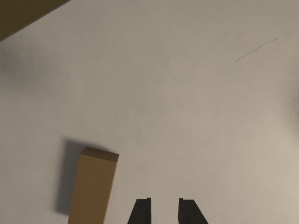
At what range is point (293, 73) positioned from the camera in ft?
0.61

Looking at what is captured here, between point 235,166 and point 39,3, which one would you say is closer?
point 235,166

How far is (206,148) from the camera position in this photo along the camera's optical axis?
20.5 cm

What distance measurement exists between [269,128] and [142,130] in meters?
0.12

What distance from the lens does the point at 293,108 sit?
19.4 cm

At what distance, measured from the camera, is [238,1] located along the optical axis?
174 mm

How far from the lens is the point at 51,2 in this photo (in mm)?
941

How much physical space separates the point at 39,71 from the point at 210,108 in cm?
16.2

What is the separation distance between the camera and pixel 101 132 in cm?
20.4

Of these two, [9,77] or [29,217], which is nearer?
[9,77]

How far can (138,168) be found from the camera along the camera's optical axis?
0.695ft

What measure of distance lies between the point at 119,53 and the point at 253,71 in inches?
4.77

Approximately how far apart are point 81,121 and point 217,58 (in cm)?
14.1

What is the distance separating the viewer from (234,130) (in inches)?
7.87

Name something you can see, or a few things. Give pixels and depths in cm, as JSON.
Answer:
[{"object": "block", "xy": [92, 186], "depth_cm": 19.8}]

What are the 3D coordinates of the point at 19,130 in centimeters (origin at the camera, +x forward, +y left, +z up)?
(20.5, 12.9, -1.9)

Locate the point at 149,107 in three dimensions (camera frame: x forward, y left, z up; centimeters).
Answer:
(19.7, 0.0, 0.4)
